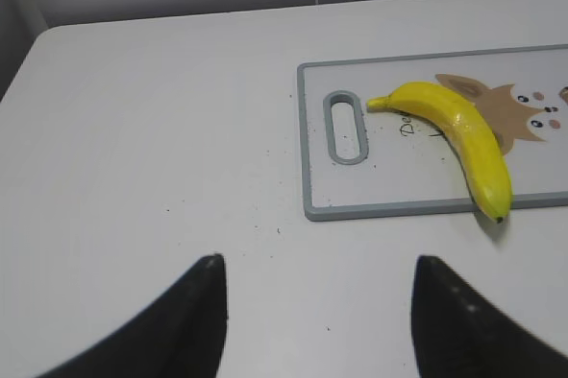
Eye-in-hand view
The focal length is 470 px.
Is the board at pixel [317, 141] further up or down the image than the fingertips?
Up.

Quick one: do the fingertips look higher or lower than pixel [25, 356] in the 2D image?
Higher.

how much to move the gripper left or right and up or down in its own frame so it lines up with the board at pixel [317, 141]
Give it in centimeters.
Right: 0.5 centimeters / down: 8.3 centimeters.

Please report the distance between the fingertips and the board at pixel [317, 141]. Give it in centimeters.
37.7 centimeters.

